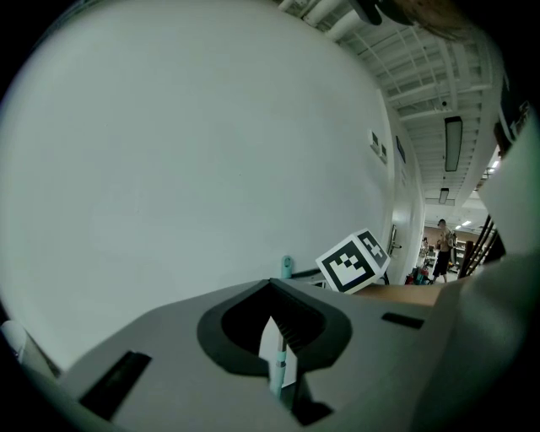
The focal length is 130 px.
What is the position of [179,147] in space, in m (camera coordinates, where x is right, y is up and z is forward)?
(-0.152, 0.114, 0.170)

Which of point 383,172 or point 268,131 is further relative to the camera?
point 383,172

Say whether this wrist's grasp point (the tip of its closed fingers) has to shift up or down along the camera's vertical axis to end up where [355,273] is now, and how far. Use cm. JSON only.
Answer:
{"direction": "down", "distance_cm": 1.9}

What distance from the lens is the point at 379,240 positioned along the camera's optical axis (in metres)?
0.549

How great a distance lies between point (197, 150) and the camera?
183 mm

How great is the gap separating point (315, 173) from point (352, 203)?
19.4cm

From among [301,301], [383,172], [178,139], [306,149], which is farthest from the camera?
[383,172]

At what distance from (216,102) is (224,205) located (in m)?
0.202

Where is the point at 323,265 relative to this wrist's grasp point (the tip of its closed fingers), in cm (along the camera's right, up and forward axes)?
(6.5, -1.6, 5.3)

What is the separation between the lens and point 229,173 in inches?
8.29

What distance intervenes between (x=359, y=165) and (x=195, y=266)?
0.570 m

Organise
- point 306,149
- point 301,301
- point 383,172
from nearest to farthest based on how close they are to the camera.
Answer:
point 301,301 → point 306,149 → point 383,172

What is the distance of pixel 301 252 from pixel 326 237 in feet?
0.306

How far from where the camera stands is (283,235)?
0.268m

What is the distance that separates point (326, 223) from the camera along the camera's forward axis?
32.7 centimetres

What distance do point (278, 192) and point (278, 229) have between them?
75 mm

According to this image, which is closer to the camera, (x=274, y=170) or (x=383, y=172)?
(x=274, y=170)

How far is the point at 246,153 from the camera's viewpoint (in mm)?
221

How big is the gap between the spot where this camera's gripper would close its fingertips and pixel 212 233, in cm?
14.8

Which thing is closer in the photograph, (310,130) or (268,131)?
(268,131)

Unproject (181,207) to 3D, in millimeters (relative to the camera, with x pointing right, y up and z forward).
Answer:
(-145, 12, 182)

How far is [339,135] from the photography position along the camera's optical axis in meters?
0.335

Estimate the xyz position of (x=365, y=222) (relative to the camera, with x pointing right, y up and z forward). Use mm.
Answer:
(380, -27, 440)

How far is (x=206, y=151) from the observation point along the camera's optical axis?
0.190 metres

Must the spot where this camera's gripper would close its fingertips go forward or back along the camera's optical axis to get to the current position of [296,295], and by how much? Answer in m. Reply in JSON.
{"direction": "back", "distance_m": 0.038}

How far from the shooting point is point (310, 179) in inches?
11.45
